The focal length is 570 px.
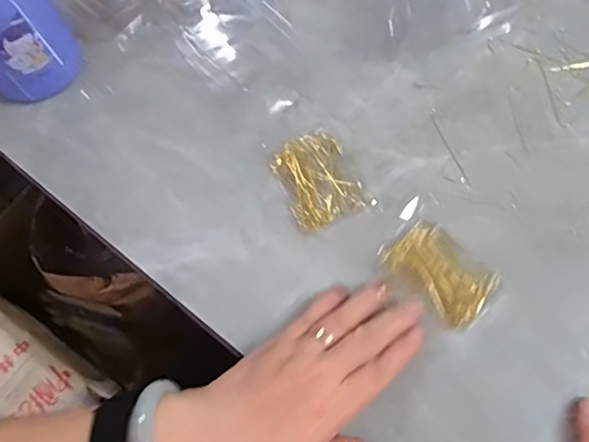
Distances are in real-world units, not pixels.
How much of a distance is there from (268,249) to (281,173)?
0.06 m

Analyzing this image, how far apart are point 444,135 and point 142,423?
0.29 m

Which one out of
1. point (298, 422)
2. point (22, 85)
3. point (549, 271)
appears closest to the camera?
point (298, 422)

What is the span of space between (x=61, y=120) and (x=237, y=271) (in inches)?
7.66

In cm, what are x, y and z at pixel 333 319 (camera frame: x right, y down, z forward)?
(2.5, 6.3, 36.4)

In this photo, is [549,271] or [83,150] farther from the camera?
[83,150]

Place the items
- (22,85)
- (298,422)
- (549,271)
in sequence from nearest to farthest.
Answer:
(298,422) < (549,271) < (22,85)

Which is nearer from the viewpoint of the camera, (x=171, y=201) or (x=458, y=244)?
(x=458, y=244)

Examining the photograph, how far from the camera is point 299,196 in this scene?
41.5cm

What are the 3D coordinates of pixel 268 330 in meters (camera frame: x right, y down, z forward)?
(-0.018, 0.074, 0.385)

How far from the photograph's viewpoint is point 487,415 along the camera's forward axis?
1.177 feet

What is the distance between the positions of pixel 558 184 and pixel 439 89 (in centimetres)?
11.5

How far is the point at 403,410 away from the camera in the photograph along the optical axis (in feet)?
1.18

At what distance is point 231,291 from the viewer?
0.40m

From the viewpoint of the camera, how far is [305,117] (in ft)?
1.44

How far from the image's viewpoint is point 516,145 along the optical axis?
42.2cm

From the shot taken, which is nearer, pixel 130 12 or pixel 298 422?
pixel 298 422

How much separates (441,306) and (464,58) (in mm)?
210

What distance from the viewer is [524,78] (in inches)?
17.52

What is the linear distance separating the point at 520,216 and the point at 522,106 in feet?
0.30

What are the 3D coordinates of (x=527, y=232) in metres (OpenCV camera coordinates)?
(0.165, 0.008, 0.399)

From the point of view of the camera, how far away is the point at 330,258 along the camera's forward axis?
0.40 m

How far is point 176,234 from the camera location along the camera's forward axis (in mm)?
414
